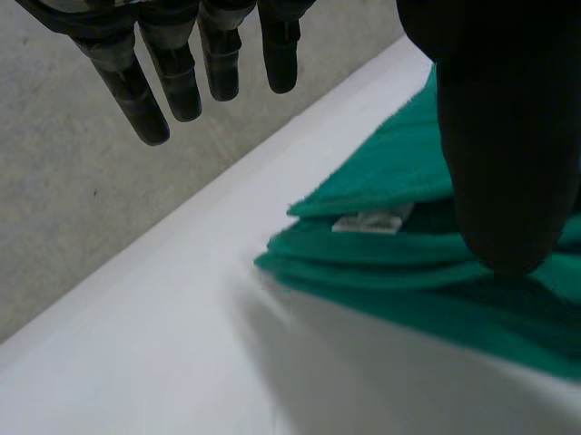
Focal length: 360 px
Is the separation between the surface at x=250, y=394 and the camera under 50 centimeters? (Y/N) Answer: Y.
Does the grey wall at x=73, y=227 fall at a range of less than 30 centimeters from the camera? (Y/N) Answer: N.
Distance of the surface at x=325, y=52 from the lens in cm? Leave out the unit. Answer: 68.5
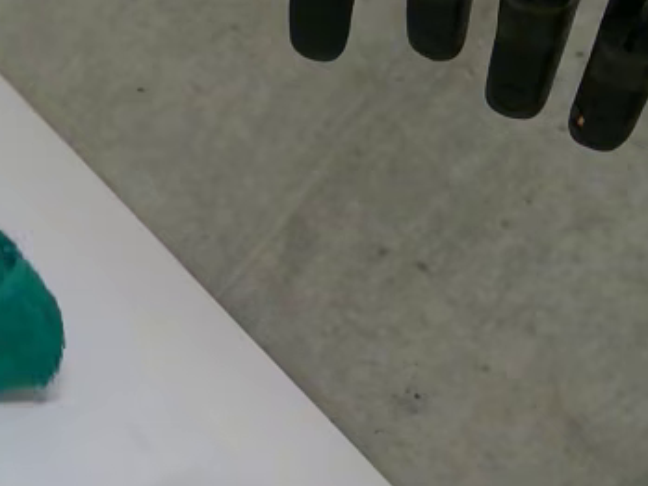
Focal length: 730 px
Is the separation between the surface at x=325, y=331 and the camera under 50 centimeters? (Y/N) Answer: N.
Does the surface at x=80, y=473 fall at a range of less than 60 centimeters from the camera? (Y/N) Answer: Y.
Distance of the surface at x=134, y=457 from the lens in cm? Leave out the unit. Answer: 45.5
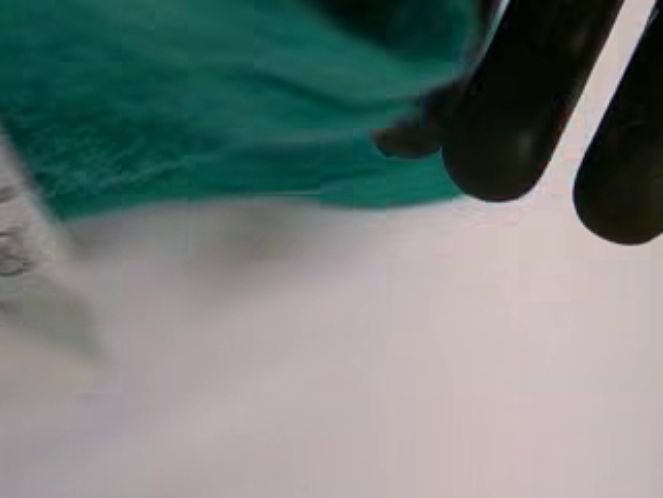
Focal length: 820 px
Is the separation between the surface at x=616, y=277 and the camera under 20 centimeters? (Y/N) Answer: N.
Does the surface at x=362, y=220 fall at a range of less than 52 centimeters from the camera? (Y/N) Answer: Y.
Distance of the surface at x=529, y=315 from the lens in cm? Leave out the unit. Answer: 32.8
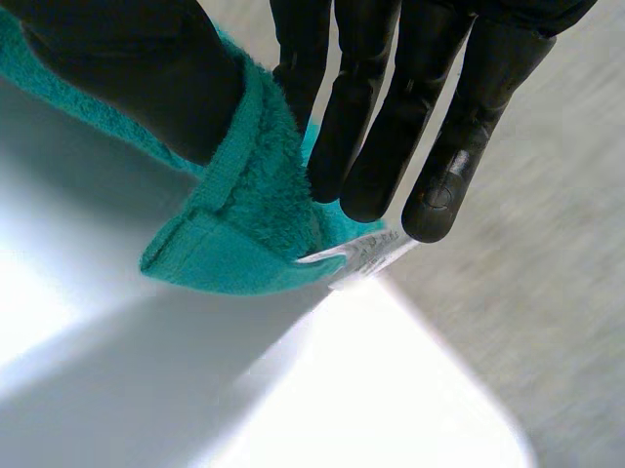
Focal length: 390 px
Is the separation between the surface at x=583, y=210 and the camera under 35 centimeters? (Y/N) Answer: N.
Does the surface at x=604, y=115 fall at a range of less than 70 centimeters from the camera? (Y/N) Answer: Y.
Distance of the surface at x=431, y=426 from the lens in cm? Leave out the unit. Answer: 39.8
